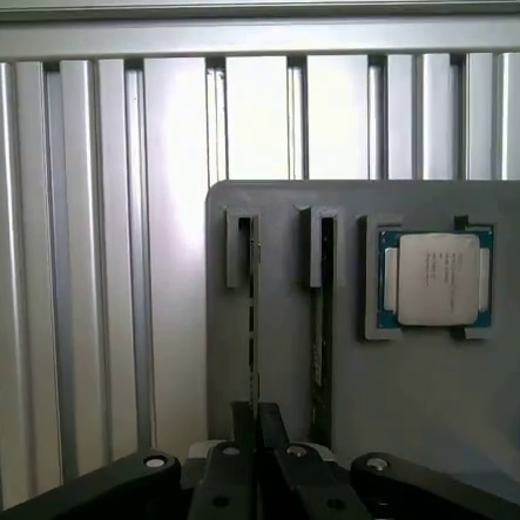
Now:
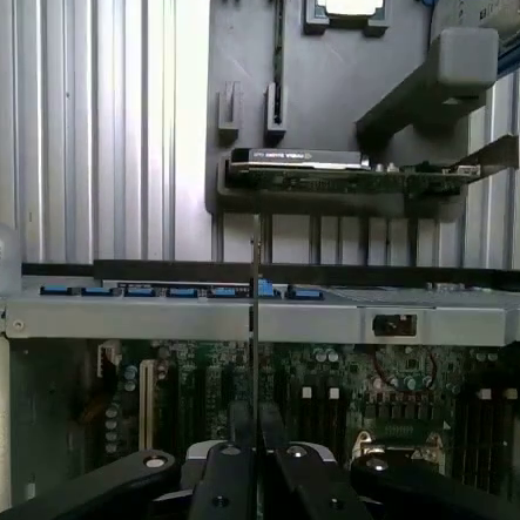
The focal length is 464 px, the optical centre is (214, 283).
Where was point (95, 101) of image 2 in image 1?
[31, 448]
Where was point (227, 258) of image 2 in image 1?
out of view
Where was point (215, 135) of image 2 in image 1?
hidden
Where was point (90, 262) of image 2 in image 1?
out of view
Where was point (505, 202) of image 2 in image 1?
out of view
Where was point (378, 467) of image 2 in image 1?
on the gripper
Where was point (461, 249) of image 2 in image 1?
out of view
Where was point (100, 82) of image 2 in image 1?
[37, 418]
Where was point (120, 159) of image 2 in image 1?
out of view
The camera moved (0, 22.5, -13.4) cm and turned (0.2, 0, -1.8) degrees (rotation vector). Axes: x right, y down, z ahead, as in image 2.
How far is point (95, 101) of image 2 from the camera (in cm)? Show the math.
Same point in image 1: (31, 448)
Lens distortion: small
Corrected for the turn = (31, 448) rotated by (-0.2, 0, 1.8) degrees = (26, 444)
Parallax in y = 444 - 101 = 343 px
Pixels from centre = 444 - 283 = 161 px
Depth = (focal length * move down - pixels from centre * move ahead) / parallax = (464 * 22.5 - 161 * (-13.4)) / 343 = (10440 - (-2157.4)) / 343 = 12597.4 / 343 = 36.7 cm
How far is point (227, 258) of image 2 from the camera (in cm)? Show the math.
Same point in image 1: out of view, so can't triangulate
Depth by eye: about 37.0 cm
